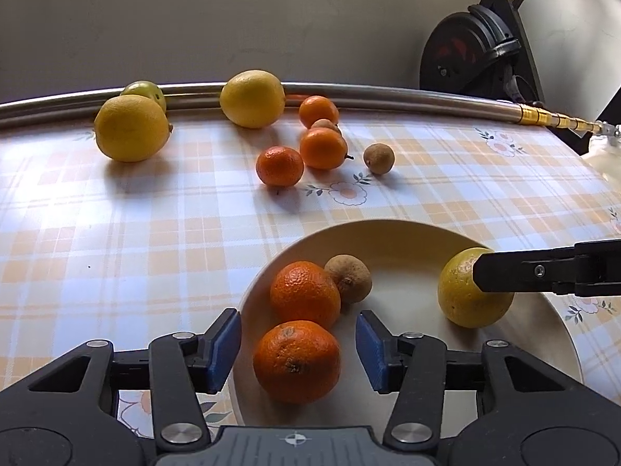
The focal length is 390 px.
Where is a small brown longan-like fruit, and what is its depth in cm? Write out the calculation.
Position in the image: (348, 279)
Edge pixels: (338, 255), (363, 299)
Size in pixels = sqrt((363 - 338)**2 + (299 - 255)**2) = 51 px
Actual size ~ 2.9 cm
Distance from the camera = focal length * actual size / size in pixels = 390 * 2.9 / 51 = 22.2 cm
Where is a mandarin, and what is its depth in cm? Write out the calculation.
Position in the image: (297, 361)
Edge pixels: (252, 362), (341, 362)
Size in pixels = 341 - 252 = 89 px
Actual size ~ 3.8 cm
Distance from the camera = focal length * actual size / size in pixels = 390 * 3.8 / 89 = 16.7 cm
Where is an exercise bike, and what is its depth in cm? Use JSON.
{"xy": [487, 45], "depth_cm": 101.9}
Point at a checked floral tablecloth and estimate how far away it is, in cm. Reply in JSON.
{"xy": [43, 239], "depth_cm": 23.2}
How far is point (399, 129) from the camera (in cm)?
40.6
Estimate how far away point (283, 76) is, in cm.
140.1
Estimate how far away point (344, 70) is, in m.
1.437
